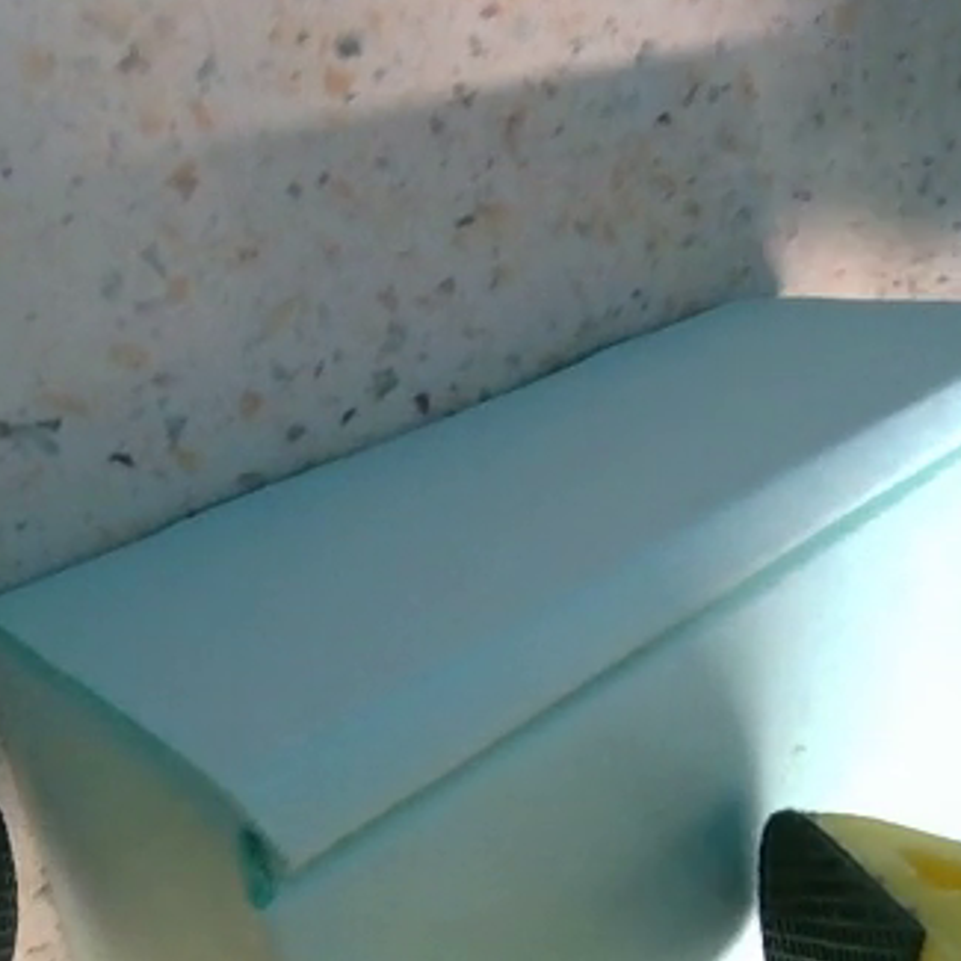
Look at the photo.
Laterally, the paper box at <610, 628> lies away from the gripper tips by 1.5 cm right.
